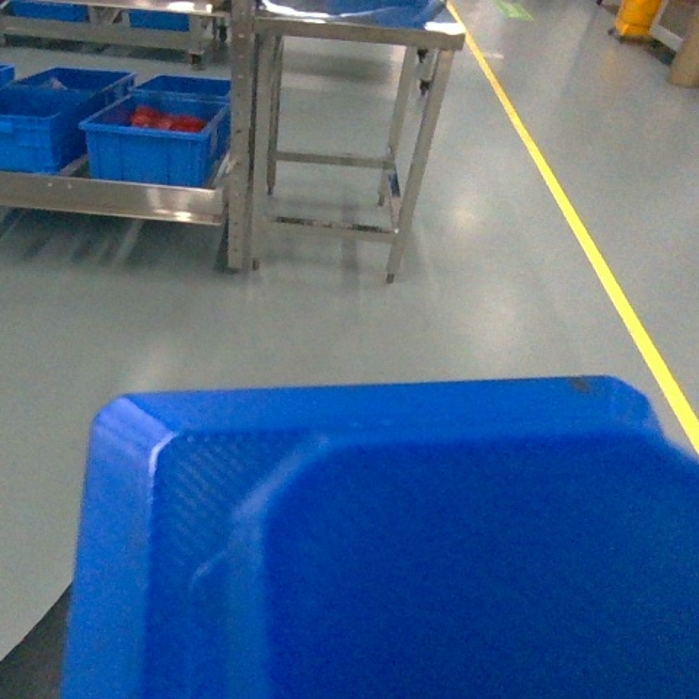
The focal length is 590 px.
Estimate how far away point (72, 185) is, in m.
1.699
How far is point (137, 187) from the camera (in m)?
1.686
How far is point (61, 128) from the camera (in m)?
1.741
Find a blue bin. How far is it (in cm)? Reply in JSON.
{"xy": [478, 539], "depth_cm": 6.1}
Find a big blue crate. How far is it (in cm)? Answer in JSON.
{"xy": [155, 156], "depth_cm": 165.5}
